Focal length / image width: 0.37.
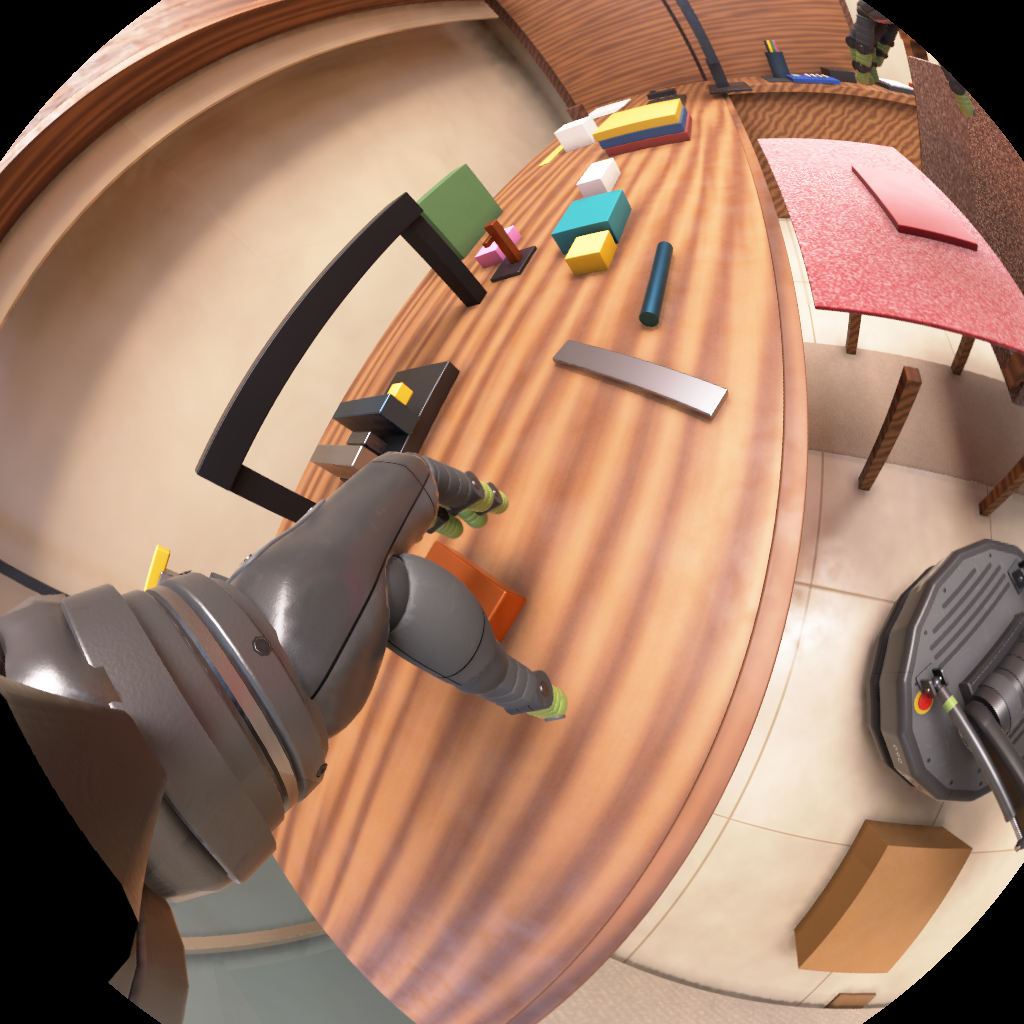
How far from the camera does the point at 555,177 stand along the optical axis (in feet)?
2.201

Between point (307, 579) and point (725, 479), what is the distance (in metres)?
0.248

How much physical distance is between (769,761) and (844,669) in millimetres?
276

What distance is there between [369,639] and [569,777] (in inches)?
7.99

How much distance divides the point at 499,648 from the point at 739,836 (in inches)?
38.91

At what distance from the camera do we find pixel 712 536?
21.8 centimetres

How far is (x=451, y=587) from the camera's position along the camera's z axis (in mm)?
103

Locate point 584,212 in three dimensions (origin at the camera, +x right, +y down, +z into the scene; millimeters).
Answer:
(105, -432, 412)

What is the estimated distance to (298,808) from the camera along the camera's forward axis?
310 mm

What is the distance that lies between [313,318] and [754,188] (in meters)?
0.621

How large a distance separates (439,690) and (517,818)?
12.3cm

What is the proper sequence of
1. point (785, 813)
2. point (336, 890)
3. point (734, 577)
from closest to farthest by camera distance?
1. point (734, 577)
2. point (336, 890)
3. point (785, 813)

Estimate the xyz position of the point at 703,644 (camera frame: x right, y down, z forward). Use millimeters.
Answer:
(115, 80, 195)

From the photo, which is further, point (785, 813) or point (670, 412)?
point (785, 813)

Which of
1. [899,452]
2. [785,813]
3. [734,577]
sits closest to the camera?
[734,577]

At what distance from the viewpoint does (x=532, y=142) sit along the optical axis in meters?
1.382

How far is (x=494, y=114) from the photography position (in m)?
1.136

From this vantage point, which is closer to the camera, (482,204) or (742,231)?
(742,231)

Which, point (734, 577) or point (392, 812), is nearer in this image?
point (734, 577)

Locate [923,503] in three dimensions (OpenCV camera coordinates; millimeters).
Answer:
(1086, -22, 552)

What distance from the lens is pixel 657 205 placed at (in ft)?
1.314

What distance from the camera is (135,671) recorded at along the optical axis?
0.098 feet

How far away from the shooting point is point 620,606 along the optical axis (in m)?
0.234
